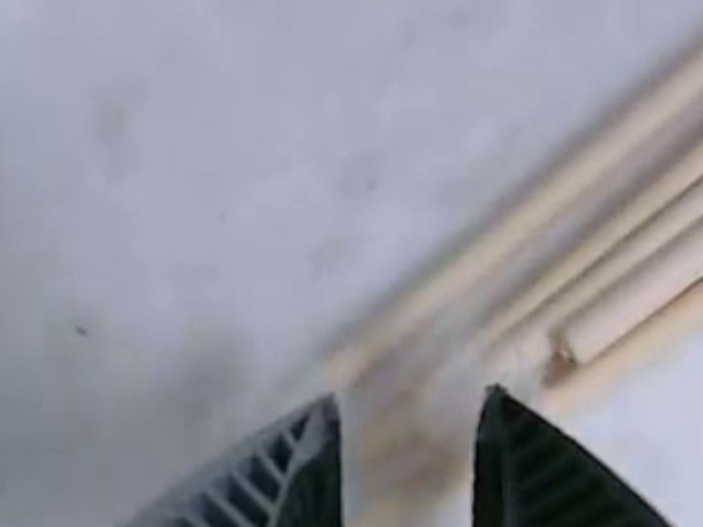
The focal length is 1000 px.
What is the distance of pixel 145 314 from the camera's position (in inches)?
6.34

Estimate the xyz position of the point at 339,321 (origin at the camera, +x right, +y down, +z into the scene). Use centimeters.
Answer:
(-0.2, 0.9, 15.5)

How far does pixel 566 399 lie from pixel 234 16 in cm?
8.2

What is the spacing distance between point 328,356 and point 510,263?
0.031 metres

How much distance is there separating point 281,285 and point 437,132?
3.4 centimetres

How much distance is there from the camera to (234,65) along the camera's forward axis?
0.542 feet

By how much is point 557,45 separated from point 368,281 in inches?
1.87

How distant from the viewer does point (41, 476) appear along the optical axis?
160mm

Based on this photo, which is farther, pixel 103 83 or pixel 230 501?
pixel 103 83

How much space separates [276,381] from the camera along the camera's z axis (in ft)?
0.509

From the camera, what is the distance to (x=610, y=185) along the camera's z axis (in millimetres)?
150

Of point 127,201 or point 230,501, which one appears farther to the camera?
point 127,201

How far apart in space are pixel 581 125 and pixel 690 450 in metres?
0.051

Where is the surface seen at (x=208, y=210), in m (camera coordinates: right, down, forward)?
(-0.023, -0.009, 0.162)

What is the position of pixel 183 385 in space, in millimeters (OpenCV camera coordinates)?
(-26, 19, 158)

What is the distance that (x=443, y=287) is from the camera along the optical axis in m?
0.152

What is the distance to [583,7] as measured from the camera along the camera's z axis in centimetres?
15.6

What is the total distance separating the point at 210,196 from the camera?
0.162 m

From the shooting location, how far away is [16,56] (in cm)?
17.3

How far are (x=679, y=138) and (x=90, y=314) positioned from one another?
0.096 m
